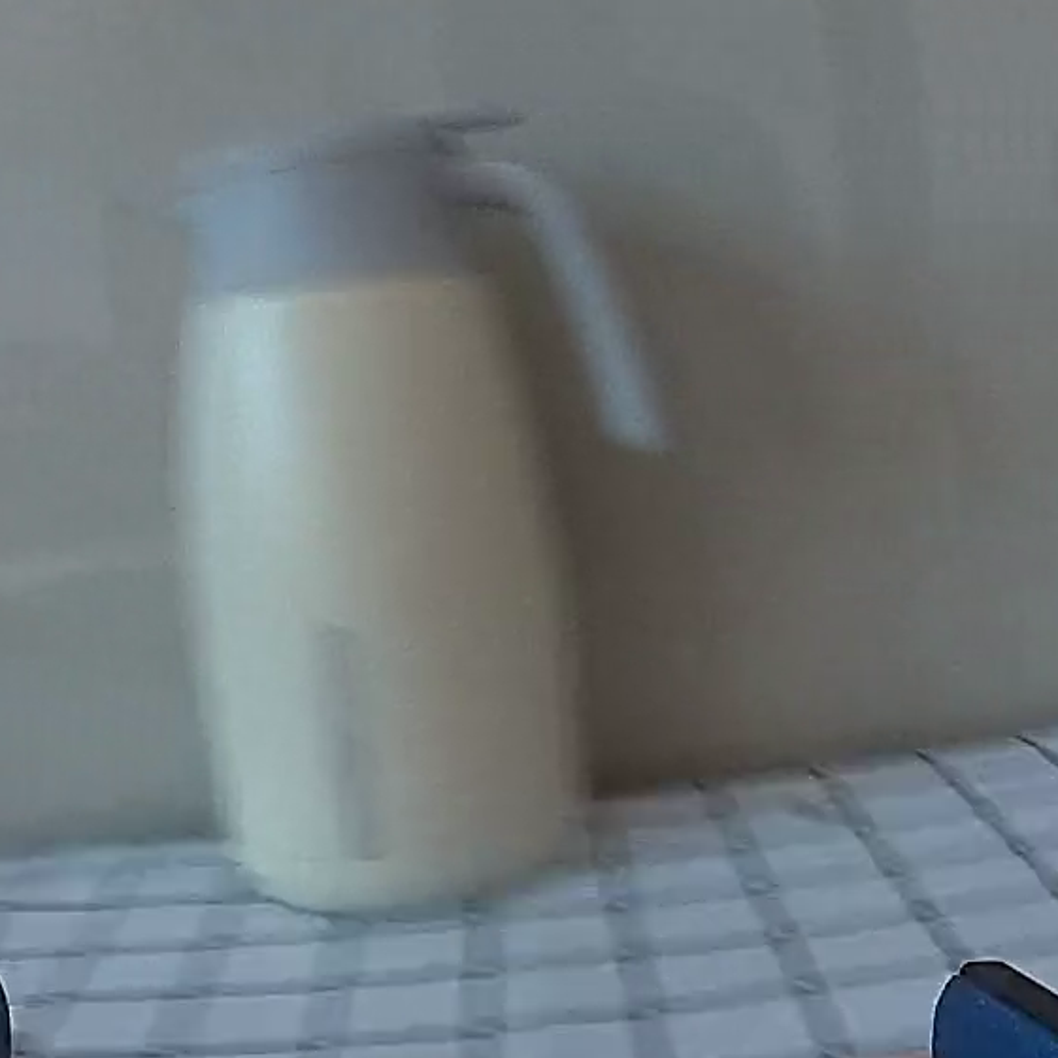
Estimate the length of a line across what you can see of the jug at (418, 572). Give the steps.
True span: about 27.5 cm
Endpoints: (418, 119), (418, 908)
Span in pixels = 908 - 119 = 789 px
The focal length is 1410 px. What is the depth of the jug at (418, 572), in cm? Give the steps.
Depth = focal length * true span / span in pixels = 1410 * 27.5 / 789 = 49.1 cm
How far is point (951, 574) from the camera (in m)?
0.591
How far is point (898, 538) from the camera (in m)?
0.589
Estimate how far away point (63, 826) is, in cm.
61.5
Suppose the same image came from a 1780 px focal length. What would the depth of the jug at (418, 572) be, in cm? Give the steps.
Depth = focal length * true span / span in pixels = 1780 * 27.5 / 789 = 62.0 cm
